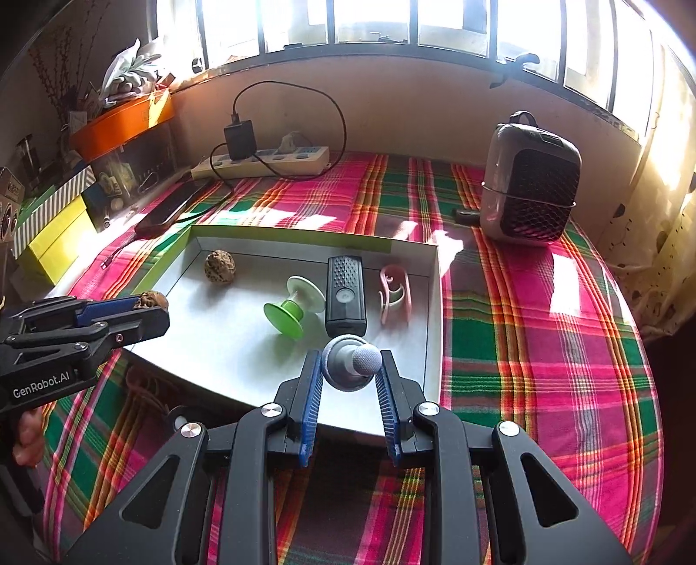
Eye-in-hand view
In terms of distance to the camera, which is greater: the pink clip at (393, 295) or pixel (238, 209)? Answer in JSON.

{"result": "pixel (238, 209)"}

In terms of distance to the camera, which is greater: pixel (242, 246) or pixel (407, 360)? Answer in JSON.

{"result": "pixel (242, 246)"}

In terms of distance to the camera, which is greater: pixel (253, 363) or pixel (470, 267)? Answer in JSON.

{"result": "pixel (470, 267)"}

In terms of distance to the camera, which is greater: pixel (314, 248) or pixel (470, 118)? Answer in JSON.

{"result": "pixel (470, 118)"}

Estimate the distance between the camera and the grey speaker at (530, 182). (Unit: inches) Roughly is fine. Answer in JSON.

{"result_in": 8}

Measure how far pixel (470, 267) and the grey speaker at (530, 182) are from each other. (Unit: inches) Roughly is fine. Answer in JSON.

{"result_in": 4}

